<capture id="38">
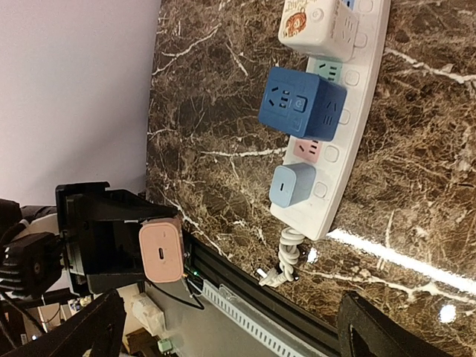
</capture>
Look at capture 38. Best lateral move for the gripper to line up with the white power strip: right.
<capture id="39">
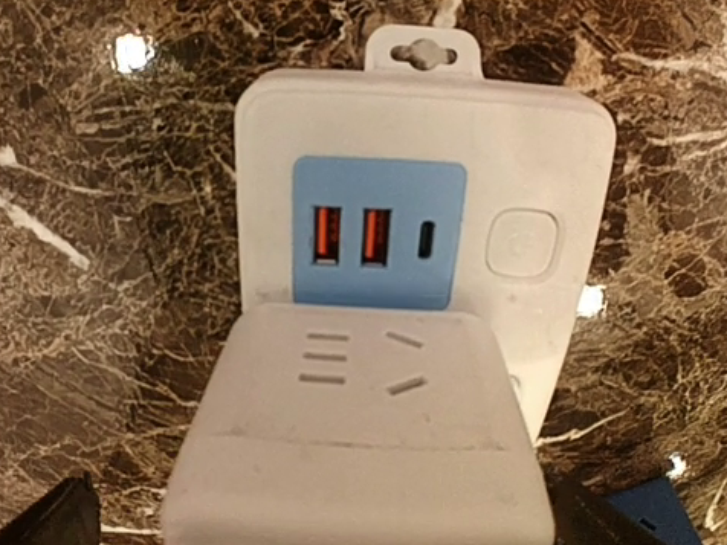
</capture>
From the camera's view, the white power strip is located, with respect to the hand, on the right.
